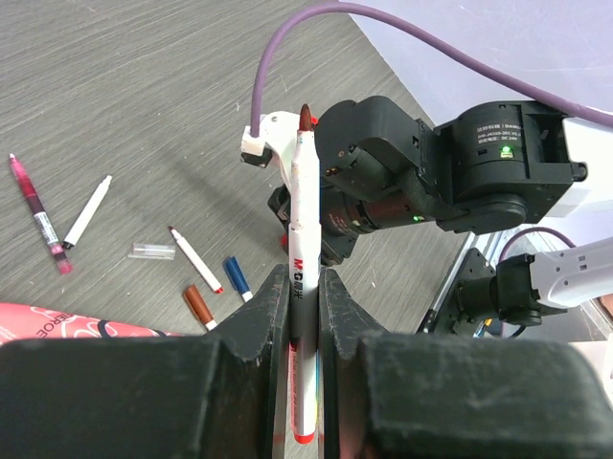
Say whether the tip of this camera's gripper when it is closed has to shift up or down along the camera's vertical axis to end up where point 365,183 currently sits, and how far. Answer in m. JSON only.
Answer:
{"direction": "up", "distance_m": 0.051}

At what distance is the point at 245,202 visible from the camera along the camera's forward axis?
45.2 centimetres

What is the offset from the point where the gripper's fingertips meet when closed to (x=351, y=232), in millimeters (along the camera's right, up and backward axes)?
(43, 15, -200)

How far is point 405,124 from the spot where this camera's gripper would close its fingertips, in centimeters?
15.4

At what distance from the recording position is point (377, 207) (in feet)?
1.007

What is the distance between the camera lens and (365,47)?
0.661 meters

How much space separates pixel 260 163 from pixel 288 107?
0.226 m

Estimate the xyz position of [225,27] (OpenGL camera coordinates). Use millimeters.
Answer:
(-112, 281, -514)

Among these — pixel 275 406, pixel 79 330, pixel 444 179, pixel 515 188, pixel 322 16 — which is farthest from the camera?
pixel 322 16

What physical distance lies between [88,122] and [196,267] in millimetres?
186

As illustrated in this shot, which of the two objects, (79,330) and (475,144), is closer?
(475,144)

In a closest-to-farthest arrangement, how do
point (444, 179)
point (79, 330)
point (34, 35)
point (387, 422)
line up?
point (387, 422) → point (444, 179) → point (79, 330) → point (34, 35)

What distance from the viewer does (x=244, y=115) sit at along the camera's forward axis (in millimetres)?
488

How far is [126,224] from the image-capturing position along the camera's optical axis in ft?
1.234

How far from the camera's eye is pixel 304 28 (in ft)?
1.950

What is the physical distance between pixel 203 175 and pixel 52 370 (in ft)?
1.378

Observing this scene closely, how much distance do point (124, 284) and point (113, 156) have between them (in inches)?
5.31

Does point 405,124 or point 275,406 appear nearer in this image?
point 275,406

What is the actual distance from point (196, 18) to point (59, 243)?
33.9cm

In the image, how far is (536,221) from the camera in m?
0.265

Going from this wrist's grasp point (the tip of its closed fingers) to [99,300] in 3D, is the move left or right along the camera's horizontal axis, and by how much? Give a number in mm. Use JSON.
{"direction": "left", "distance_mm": 190}

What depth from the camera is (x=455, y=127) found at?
0.270m

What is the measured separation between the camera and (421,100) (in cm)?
71.2

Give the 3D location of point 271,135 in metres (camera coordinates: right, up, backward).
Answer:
(-0.030, 0.082, -0.321)

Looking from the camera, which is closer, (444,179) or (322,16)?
(444,179)

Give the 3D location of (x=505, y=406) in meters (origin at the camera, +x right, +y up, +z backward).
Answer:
(0.017, -0.015, -0.031)

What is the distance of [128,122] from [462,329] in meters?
0.533
